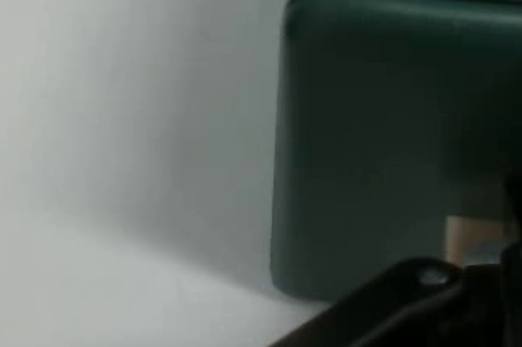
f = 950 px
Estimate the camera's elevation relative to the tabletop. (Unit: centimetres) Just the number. 29.7
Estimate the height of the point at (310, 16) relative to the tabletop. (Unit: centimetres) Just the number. 15.8
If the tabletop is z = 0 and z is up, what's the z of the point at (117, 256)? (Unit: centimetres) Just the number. 0.0
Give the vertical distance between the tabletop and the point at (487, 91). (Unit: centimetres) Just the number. 14.5
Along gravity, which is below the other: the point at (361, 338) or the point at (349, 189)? point at (349, 189)
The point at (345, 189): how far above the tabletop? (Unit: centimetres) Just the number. 9.5
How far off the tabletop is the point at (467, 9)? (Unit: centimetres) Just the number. 16.2
